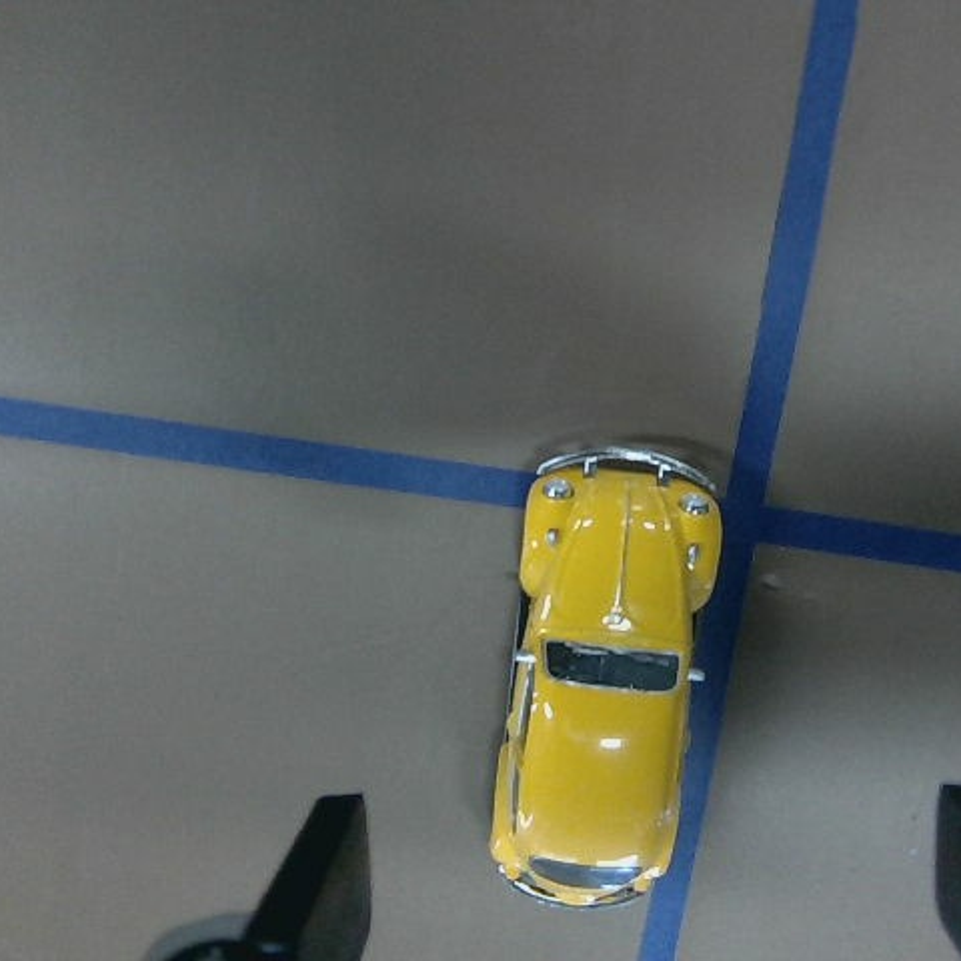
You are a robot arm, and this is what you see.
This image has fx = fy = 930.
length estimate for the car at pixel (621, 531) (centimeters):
11
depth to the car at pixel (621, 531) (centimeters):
21
